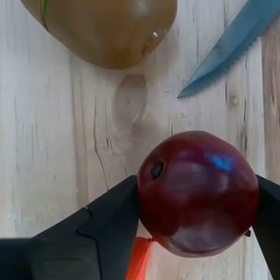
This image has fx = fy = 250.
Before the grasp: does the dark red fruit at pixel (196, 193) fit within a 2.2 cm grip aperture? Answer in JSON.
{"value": false}

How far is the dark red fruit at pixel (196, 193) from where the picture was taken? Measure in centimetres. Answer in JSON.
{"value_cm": 8.5}

